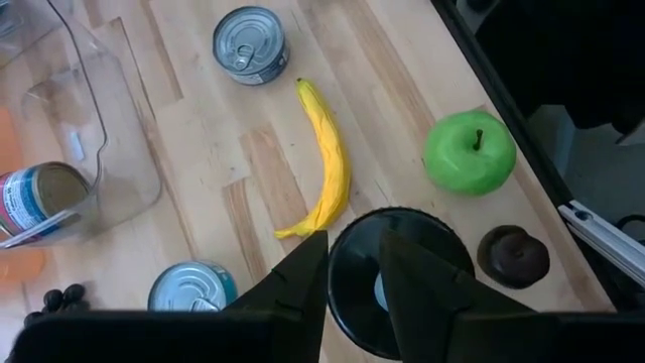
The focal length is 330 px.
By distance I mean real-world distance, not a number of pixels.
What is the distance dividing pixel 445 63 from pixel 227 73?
0.259 m

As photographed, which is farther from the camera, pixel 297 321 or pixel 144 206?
pixel 144 206

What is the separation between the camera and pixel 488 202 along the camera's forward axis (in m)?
0.336

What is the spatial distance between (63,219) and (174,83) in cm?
20.1

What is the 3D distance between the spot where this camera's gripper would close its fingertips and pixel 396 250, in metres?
0.023

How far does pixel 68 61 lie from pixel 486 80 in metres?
0.530

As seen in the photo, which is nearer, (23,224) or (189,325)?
(189,325)

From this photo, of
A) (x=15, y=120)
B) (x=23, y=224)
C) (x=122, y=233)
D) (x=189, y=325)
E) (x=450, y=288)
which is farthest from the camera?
(x=15, y=120)

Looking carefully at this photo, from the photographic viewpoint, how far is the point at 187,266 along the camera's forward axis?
337 millimetres

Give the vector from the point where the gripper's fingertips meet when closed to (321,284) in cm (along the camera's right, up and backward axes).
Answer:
(-1.1, -0.7, 2.6)

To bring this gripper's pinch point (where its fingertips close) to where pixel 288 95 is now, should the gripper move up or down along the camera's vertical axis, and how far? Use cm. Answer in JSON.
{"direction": "up", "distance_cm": 12.4}

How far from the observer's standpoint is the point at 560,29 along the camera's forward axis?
0.538 metres

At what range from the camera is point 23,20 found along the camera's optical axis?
45.3cm

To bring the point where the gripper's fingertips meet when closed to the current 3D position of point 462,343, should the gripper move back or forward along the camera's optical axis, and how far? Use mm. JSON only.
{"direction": "back", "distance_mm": 53}

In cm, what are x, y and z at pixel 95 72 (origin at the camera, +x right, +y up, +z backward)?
(-30.3, 14.8, -42.4)

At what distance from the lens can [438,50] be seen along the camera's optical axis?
369mm

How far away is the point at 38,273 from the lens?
1.277 feet

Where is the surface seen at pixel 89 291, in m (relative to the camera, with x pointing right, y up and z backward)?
(-0.276, -0.126, -0.378)

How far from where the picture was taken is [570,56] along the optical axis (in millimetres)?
564

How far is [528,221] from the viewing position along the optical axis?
12.91 inches

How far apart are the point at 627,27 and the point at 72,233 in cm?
81.2

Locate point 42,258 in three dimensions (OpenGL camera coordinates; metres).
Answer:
(-0.343, -0.090, -0.391)

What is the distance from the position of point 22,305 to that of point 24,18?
38.6 cm

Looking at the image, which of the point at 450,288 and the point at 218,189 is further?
the point at 218,189

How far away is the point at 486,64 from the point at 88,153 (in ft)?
1.601

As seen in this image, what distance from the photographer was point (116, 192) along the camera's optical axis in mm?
393

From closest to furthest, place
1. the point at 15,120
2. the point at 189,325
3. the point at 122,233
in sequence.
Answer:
1. the point at 189,325
2. the point at 122,233
3. the point at 15,120
